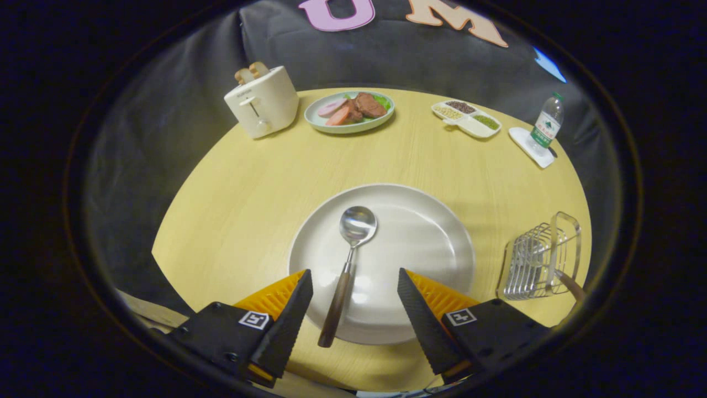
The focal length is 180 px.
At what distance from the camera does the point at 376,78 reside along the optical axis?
0.490 m

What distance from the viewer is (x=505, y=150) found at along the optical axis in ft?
0.909

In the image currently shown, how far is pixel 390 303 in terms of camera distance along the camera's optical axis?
6.65 inches

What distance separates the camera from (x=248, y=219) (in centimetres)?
25.3

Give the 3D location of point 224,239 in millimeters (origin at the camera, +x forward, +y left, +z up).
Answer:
(238, 221, -63)

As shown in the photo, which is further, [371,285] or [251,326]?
[371,285]

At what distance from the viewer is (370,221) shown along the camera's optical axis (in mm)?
214

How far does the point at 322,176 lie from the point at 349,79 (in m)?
0.541

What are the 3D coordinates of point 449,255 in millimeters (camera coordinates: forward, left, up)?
(183, -106, -64)

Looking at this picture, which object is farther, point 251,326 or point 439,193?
point 439,193

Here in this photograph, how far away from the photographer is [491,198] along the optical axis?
22.6 cm

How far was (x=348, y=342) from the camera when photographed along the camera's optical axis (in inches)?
5.26

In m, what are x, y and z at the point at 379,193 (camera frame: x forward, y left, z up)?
(0.224, -0.028, 0.018)

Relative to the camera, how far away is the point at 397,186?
21.5cm

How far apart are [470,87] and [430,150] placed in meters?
0.445

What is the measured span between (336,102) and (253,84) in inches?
8.80

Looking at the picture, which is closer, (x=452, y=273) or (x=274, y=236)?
(x=452, y=273)

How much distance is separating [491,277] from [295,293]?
225 mm

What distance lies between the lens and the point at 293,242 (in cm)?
18.7

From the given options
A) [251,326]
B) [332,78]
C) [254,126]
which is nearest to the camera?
[251,326]

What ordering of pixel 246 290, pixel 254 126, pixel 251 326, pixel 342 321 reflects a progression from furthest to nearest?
pixel 254 126 → pixel 246 290 → pixel 342 321 → pixel 251 326

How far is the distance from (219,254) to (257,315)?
0.794 feet

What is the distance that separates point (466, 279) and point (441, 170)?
7.56 inches
